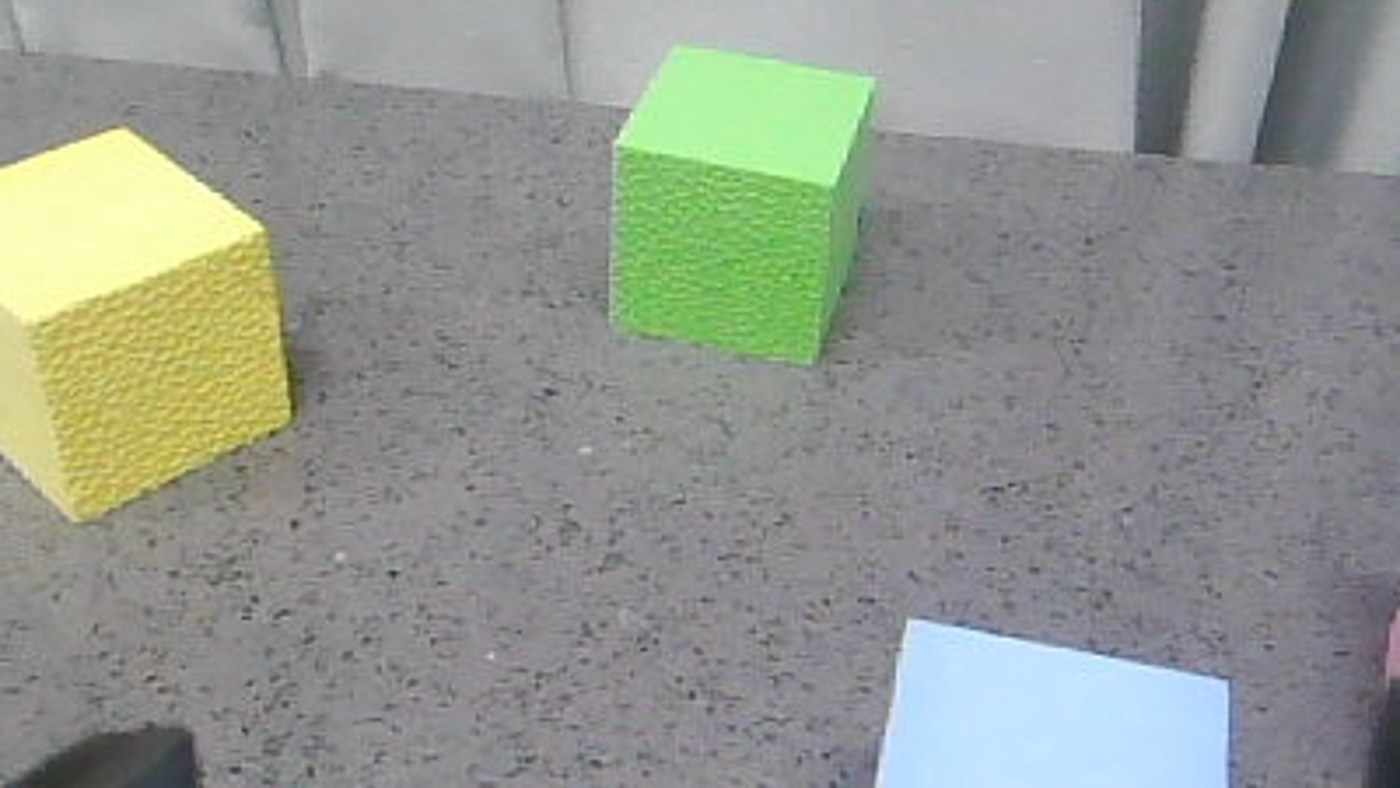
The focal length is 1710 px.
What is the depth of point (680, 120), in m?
0.463
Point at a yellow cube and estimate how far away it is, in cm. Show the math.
Position in the image: (99, 309)
Edge pixels: (51, 150), (162, 483)
Size in pixels = sqrt((162 - 51)**2 + (483 - 150)**2) = 351 px
Actual size ~ 8.6 cm
Depth = focal length * actual size / size in pixels = 1710 * 8.6 / 351 = 41.9 cm
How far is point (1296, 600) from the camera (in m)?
0.425
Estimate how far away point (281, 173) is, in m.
0.541
